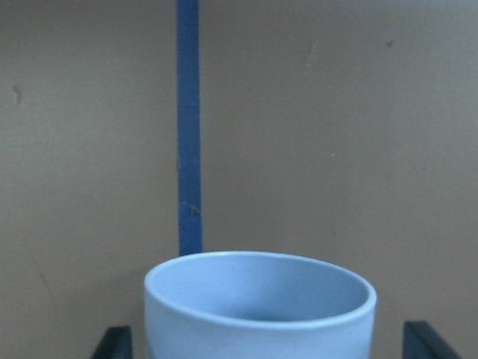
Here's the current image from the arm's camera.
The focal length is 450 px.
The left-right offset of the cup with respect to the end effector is 0.6cm left.
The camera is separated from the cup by 12.7cm.
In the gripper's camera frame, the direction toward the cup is up.
